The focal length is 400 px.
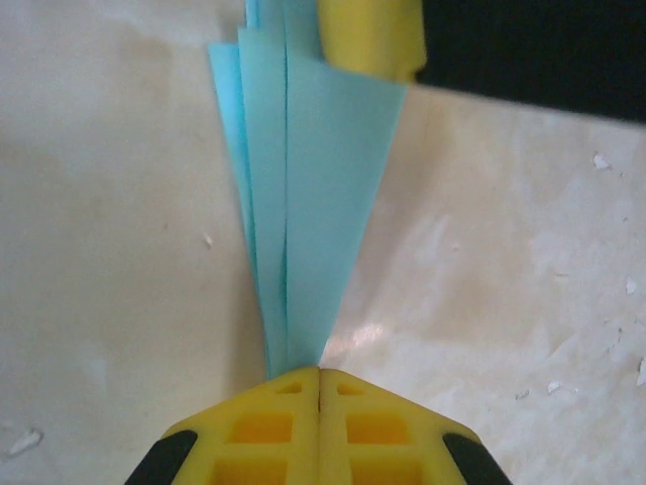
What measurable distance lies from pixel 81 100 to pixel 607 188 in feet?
0.538

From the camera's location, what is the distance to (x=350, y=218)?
0.309 ft

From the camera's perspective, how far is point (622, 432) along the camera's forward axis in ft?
0.537

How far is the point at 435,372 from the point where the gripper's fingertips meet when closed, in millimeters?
39

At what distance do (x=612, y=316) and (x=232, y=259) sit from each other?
151mm

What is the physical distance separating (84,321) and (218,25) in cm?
6.2

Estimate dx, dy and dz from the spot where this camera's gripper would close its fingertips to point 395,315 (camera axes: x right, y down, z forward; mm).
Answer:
(20, -16, 11)

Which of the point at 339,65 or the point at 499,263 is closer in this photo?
the point at 339,65

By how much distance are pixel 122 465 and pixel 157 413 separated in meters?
0.012

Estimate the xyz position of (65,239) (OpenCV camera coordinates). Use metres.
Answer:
(-0.045, -0.001, 0.070)

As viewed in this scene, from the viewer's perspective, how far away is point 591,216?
0.140m

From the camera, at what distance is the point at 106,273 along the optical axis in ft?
0.241

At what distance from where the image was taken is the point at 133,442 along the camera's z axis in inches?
3.09

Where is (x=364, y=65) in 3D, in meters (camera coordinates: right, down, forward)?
(0.008, -0.029, 0.064)

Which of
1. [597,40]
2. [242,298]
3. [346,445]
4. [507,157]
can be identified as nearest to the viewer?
[597,40]

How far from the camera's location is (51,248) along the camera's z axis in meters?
0.069

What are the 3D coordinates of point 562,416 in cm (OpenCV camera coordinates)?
(9.0, 6.2, 14.4)

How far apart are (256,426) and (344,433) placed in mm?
18

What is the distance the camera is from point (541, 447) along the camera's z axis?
14.0 centimetres

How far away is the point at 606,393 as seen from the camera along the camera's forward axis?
0.156 m

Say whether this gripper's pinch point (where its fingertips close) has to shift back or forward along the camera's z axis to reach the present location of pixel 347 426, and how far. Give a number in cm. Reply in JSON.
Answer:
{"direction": "back", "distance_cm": 2.3}

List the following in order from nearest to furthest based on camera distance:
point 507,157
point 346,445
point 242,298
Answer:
point 346,445, point 242,298, point 507,157

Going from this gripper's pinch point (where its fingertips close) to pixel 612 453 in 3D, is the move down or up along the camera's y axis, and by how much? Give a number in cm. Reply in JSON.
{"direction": "down", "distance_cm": 5.1}

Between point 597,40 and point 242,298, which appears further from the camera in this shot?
point 242,298

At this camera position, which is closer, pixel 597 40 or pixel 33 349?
pixel 597 40

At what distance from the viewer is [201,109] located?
78 mm
